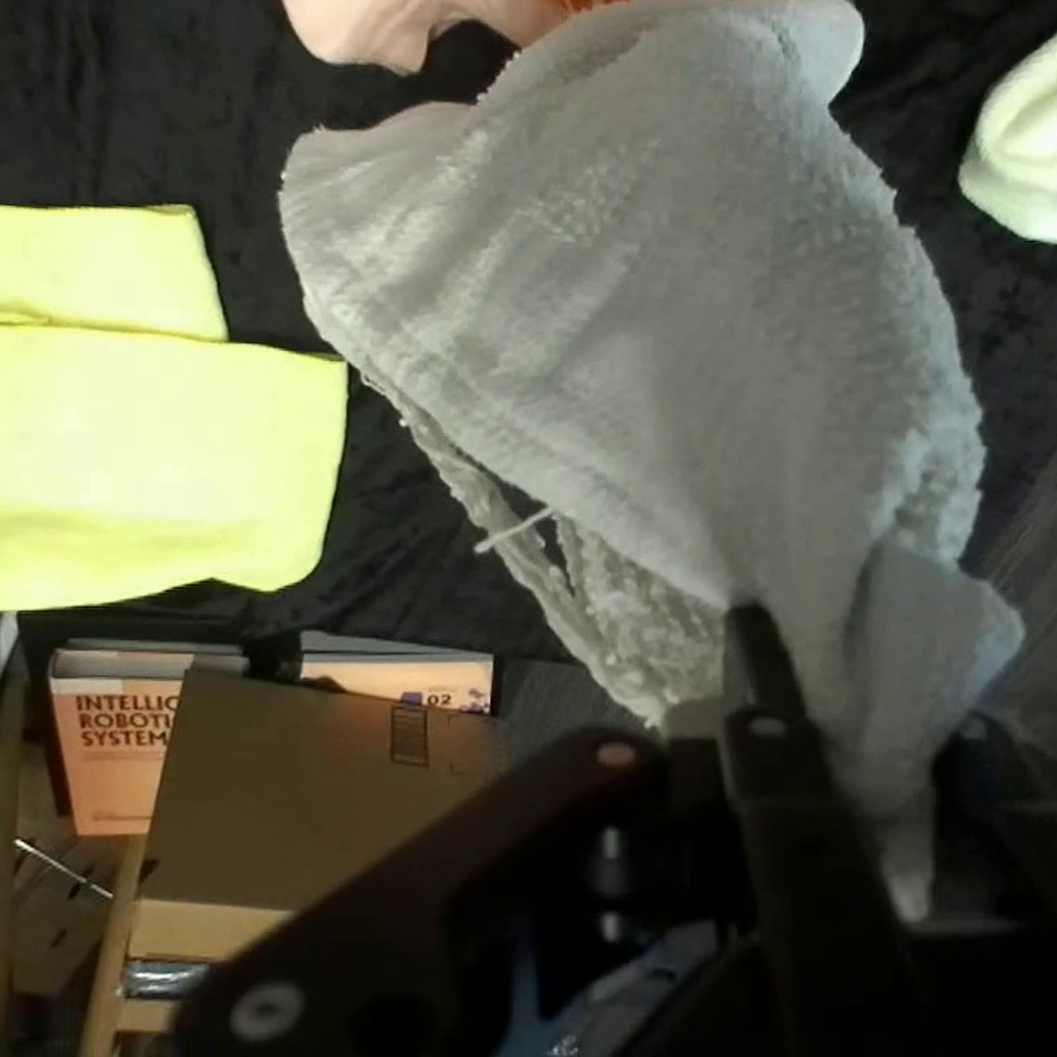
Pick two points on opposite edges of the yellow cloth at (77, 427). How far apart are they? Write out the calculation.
Actual span ≈ 18.6 cm
Edges: (77, 210), (77, 604)
Span in pixels = 604 - 210 = 394 px
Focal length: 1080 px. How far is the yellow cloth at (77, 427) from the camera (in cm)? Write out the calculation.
Distance = focal length × actual span / span in pixels = 1080 × 18.6 / 394 = 51.0 cm
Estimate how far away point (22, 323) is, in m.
0.470
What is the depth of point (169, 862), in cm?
89.6
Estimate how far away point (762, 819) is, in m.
0.101
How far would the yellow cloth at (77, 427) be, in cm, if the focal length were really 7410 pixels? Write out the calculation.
Distance = focal length × actual span / span in pixels = 7410 × 18.6 / 394 = 349.8 cm
